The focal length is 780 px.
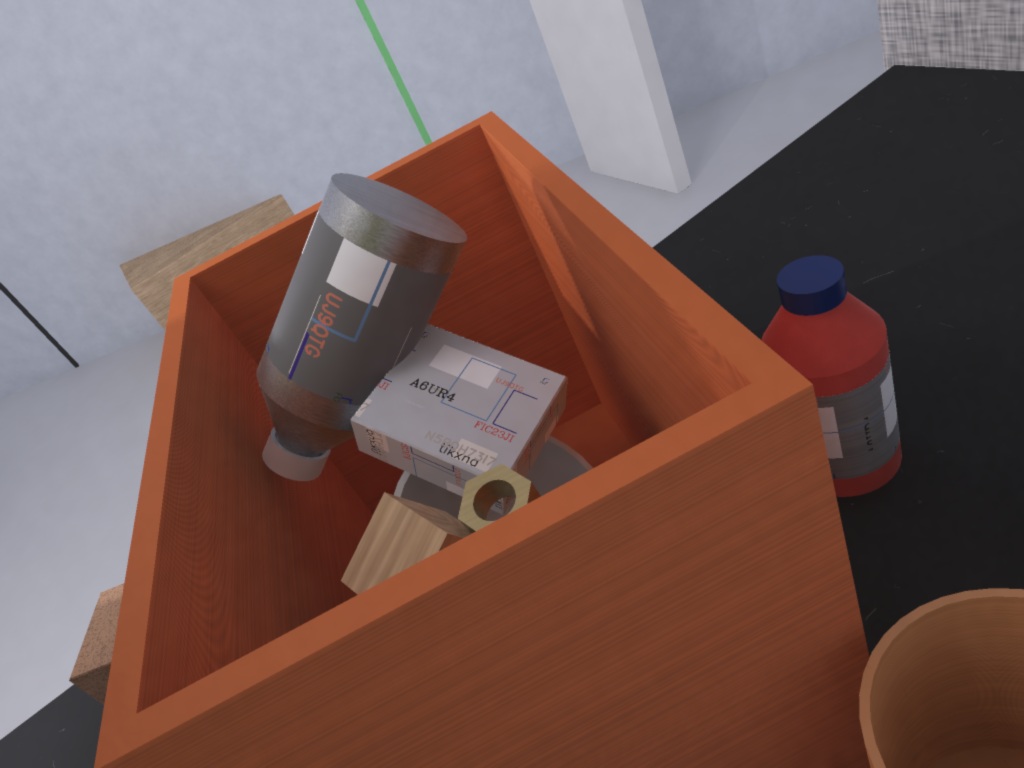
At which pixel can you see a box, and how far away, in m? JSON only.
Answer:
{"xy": [460, 412], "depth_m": 0.332}

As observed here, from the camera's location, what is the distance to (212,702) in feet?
0.63

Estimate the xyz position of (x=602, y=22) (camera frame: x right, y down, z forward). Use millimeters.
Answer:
(259, -1035, 2231)

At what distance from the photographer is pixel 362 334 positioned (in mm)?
329

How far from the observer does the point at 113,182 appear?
113.32 inches

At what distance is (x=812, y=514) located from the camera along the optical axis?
219mm

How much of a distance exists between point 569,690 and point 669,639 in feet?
0.11

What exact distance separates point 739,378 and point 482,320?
0.968 feet

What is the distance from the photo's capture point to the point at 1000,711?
0.954 feet

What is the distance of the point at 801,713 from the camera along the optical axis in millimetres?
276

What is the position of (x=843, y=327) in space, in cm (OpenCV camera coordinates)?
(15.6, -2.7, 36.8)

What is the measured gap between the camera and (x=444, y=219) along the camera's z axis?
14.02 inches

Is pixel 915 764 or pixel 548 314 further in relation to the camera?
pixel 548 314

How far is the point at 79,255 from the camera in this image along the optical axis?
3041 mm

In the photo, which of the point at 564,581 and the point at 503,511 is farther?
the point at 503,511

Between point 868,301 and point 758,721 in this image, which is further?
point 868,301

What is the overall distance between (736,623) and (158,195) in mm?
3124

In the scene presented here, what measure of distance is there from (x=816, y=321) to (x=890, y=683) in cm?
17.1
